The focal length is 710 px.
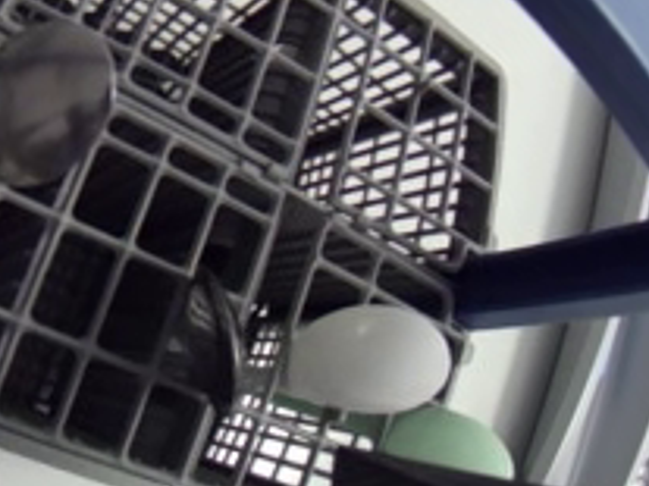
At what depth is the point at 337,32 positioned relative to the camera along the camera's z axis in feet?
0.590

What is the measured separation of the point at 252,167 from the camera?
157mm

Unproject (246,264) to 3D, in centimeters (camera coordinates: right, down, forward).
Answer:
(-1.7, 0.5, 15.5)

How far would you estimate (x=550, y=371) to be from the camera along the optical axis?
40.7 centimetres

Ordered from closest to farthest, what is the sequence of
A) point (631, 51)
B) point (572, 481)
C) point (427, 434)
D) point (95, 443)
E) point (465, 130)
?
1. point (631, 51)
2. point (95, 443)
3. point (427, 434)
4. point (465, 130)
5. point (572, 481)

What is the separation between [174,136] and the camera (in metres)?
0.146

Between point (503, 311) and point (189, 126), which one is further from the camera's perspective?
point (503, 311)

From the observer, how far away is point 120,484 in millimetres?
136

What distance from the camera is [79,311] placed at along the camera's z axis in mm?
140

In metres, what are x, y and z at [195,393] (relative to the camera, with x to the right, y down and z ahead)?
(-0.026, 0.031, 0.141)

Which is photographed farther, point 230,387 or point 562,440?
point 562,440

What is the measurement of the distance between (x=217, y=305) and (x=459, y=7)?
0.311 m

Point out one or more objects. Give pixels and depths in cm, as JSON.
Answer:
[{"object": "grey spoon bowl", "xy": [42, 92], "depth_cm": 11.7}, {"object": "white spoon", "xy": [365, 359], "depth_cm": 14.2}]

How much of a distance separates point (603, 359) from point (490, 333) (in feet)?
0.220

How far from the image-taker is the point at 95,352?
0.134 metres

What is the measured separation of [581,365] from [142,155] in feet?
0.998

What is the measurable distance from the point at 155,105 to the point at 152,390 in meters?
0.060

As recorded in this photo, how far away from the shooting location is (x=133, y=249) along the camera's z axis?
0.139 m
